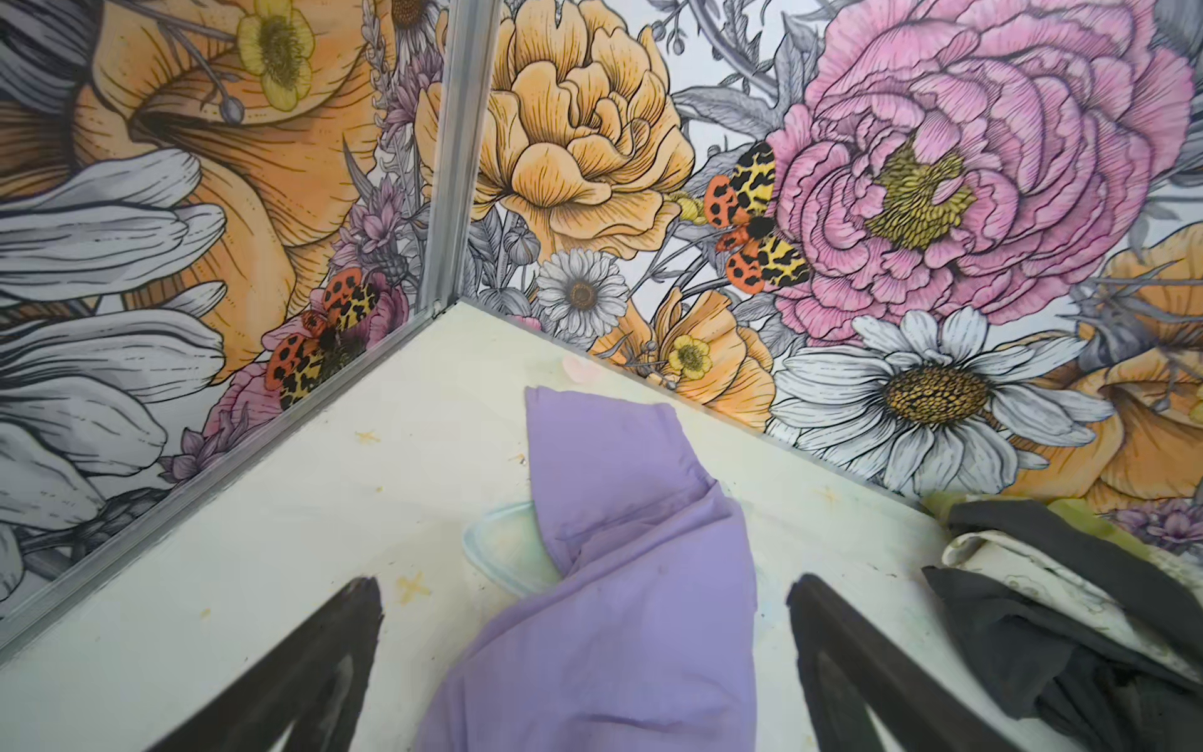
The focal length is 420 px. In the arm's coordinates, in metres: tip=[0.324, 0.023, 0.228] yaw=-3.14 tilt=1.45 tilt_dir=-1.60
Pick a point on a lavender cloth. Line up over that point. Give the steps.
Lavender cloth: pixel (616, 664)
Spot straight below the gripper: below the image
Error right in the image ≈ 0.071 m
Error up in the image ≈ 0.063 m
Image right, in the arm's axes = (cos(yaw), sin(yaw)) = (cos(-3.14), sin(-3.14)) = (-1.000, -0.002)
Image up, in the arm's axes = (-sin(yaw), cos(yaw)) = (0.002, -1.000)
Move = error right * image right + error up * image up = 0.071 * (-1.000, -0.002) + 0.063 * (0.002, -1.000) = (-0.071, -0.063) m
New position = tip + move = (0.324, 0.023) + (-0.071, -0.063) = (0.253, -0.040) m
Distance to move = sqrt((-0.071)^2 + (-0.063)^2) = 0.095 m
Lined up already (within 0.02 m)? 0.095 >= 0.02, so no
